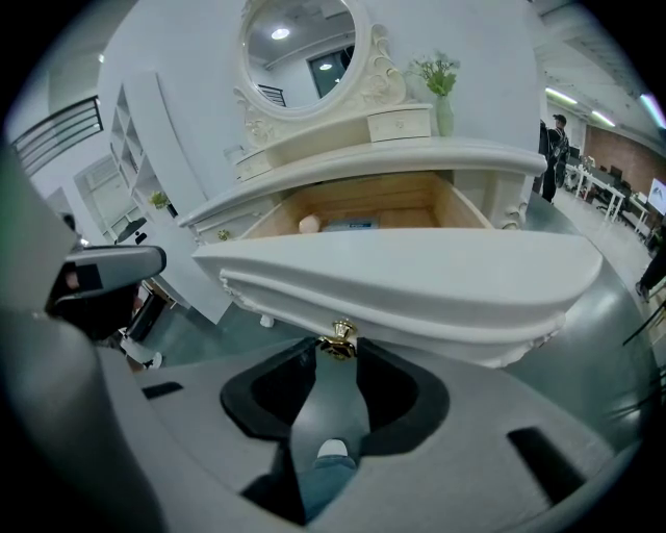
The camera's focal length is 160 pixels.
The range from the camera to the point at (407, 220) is 28.0 centimetres.
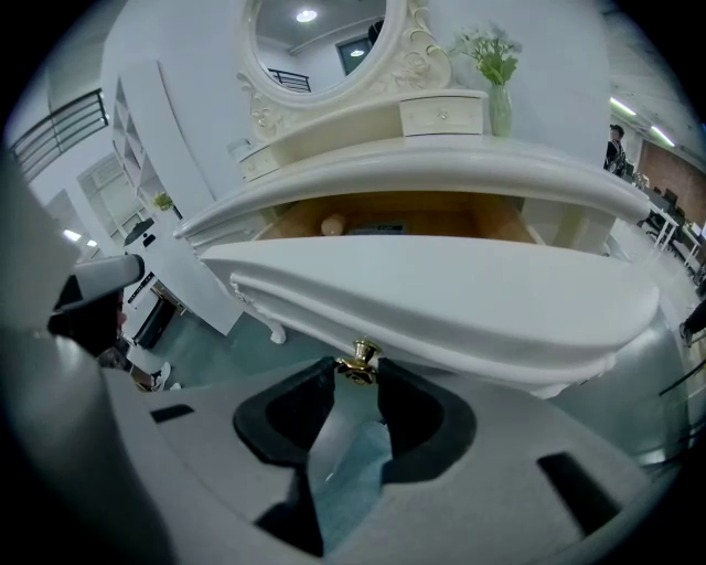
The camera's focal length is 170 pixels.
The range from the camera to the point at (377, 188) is 12.4 centimetres.
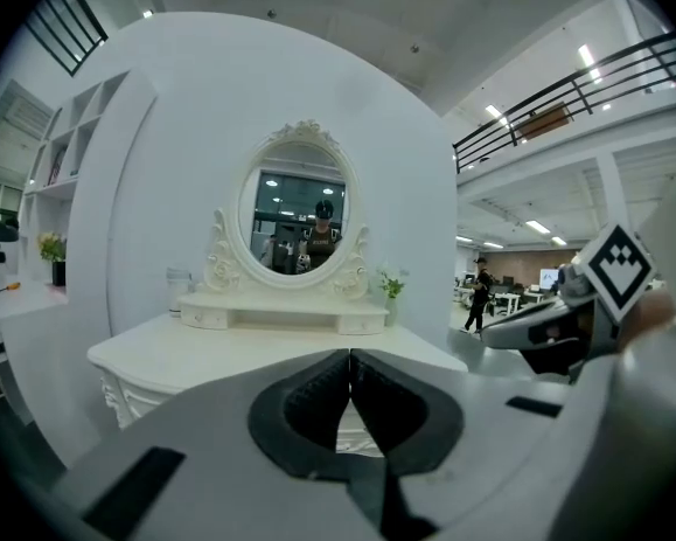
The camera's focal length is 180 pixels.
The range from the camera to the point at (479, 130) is 212.2 centimetres.
